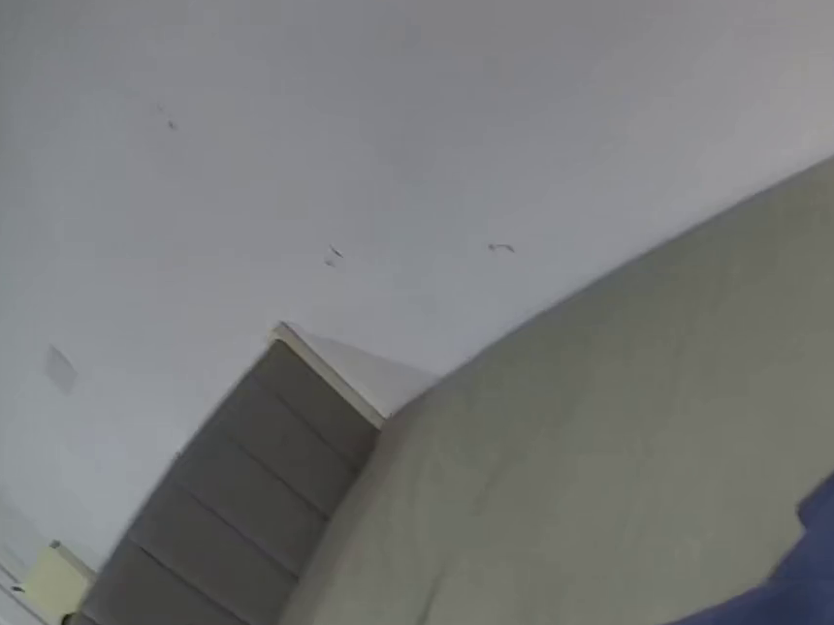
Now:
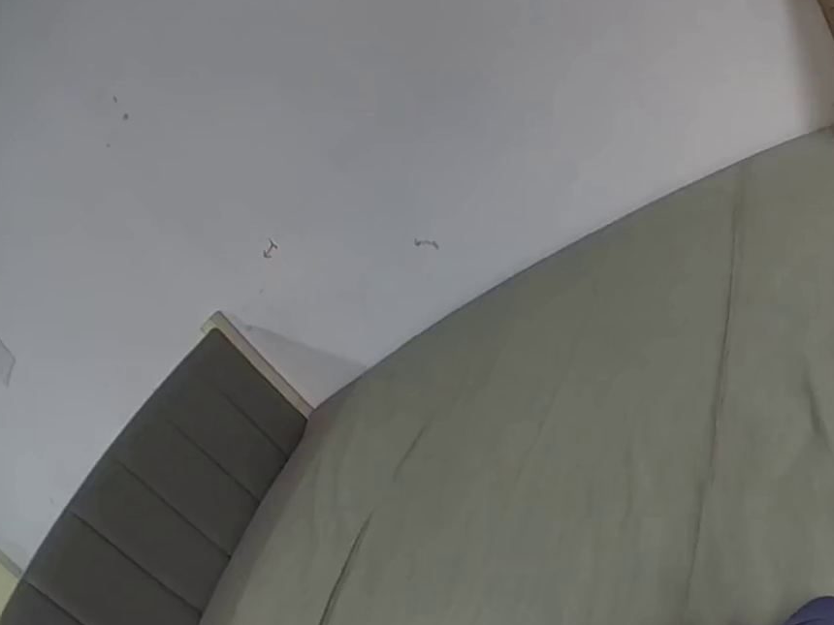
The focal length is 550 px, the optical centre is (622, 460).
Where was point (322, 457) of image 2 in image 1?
[395, 477]
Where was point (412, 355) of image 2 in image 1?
[489, 366]
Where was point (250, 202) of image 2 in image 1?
[309, 206]
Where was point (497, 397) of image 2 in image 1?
[590, 425]
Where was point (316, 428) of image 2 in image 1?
[388, 442]
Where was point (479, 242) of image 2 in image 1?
[558, 244]
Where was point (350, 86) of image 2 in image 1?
[410, 81]
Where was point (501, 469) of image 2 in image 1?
[600, 516]
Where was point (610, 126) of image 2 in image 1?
[697, 116]
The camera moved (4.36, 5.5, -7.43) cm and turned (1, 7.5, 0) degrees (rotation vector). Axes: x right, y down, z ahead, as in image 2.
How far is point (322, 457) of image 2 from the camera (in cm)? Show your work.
Match in image 1: (395, 477)
Lens distortion: too large to triangulate
Depth by eye ~ 100.9 cm
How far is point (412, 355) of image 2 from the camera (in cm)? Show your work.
Match in image 1: (489, 366)
Lens distortion: too large to triangulate
Depth by eye ~ 111.5 cm
